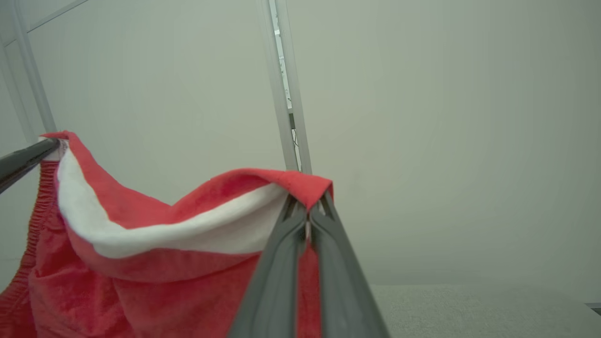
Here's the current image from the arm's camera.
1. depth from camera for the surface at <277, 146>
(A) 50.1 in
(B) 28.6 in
(B)
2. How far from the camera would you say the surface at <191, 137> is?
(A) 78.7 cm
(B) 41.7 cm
(A)
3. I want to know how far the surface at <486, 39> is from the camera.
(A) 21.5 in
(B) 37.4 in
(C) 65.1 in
(A)
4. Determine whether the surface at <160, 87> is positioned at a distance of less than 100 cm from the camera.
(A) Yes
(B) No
(A)
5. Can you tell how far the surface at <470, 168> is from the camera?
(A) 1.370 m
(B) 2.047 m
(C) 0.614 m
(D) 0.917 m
(C)
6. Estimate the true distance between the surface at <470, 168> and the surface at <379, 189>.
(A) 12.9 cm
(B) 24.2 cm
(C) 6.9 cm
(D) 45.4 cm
(B)
